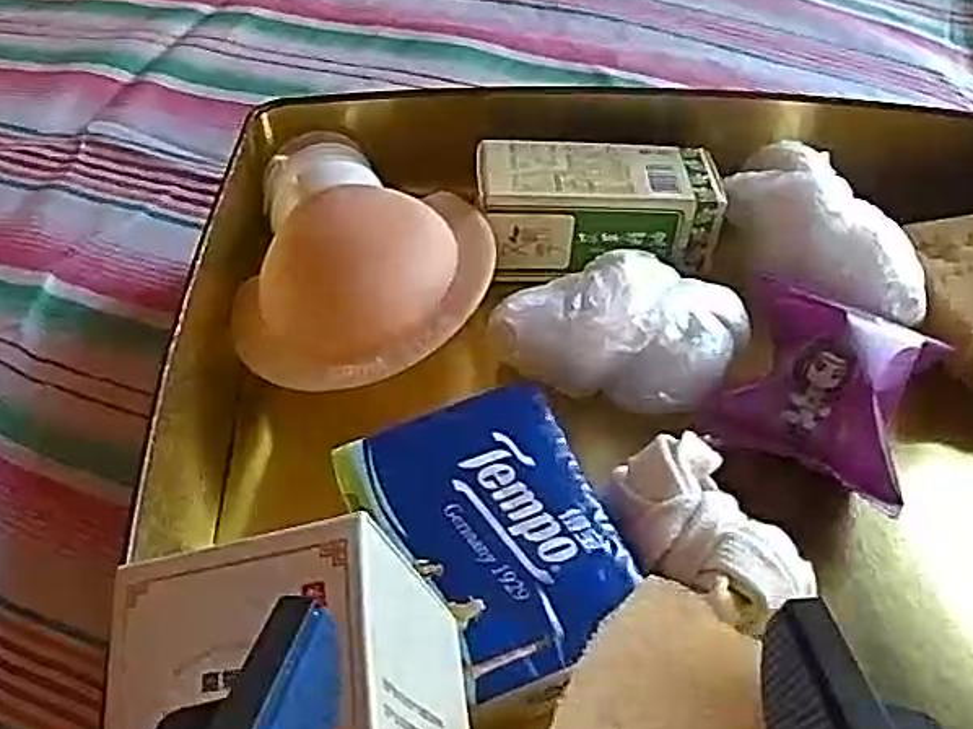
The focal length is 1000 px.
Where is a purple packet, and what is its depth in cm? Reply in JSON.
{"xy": [817, 381], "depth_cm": 24.1}
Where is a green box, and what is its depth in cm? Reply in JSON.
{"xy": [597, 202], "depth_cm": 28.2}
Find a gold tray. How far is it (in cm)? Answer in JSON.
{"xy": [654, 104], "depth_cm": 30.5}
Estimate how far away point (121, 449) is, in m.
0.258
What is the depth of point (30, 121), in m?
0.359
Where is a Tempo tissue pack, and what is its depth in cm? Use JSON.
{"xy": [508, 519], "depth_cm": 21.6}
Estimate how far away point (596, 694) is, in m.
0.153
